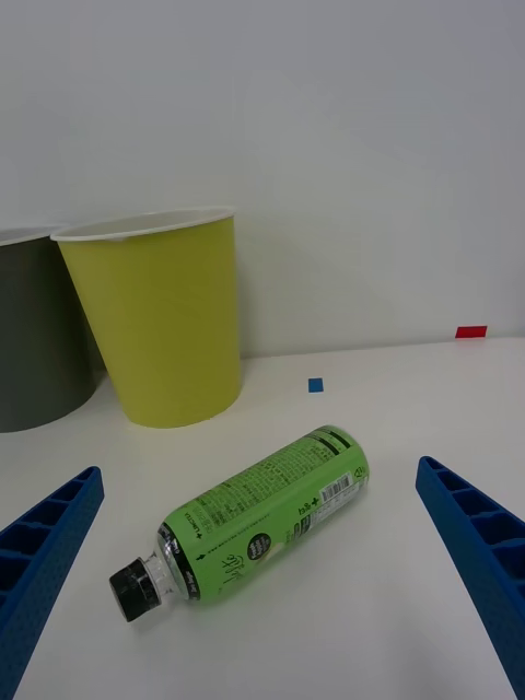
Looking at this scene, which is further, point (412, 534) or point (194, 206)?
point (194, 206)

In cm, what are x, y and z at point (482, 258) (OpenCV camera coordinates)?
(31.5, -13.3, 59.8)

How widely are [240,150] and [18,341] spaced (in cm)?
35.8

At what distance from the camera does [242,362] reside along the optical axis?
0.668 metres

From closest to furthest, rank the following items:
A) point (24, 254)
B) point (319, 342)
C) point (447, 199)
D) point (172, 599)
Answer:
point (172, 599) → point (24, 254) → point (447, 199) → point (319, 342)

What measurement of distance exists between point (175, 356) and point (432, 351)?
381 mm

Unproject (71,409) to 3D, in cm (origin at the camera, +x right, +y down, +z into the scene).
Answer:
(-24.8, 7.5, 57.1)

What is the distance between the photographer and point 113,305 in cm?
44.4

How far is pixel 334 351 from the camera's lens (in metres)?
0.669

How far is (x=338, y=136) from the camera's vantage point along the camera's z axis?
1.758 feet

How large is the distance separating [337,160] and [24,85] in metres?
0.398

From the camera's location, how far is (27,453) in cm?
49.6

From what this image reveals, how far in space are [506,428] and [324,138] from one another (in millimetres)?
401

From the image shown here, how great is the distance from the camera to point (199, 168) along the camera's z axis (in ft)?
1.838

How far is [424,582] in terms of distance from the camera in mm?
296

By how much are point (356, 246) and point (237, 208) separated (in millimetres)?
171

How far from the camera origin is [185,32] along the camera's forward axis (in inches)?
19.38

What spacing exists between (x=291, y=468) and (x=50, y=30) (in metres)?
0.562

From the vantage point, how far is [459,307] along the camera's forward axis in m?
0.632

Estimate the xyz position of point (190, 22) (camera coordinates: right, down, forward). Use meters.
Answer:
(-0.077, -0.380, 0.488)

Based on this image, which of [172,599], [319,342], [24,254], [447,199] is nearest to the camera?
[172,599]

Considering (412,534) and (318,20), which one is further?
(318,20)

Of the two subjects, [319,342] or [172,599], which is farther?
[319,342]
